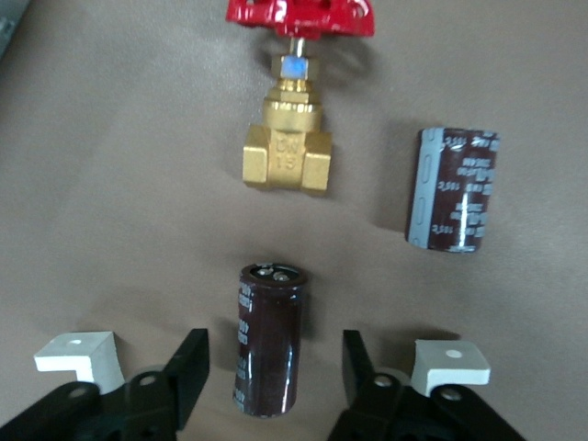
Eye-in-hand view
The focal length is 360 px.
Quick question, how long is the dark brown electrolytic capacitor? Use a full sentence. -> The length of the dark brown electrolytic capacitor is about 0.07 m.
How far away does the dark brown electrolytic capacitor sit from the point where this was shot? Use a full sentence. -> The camera sees the dark brown electrolytic capacitor at a depth of 0.14 m.
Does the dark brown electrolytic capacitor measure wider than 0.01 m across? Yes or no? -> yes
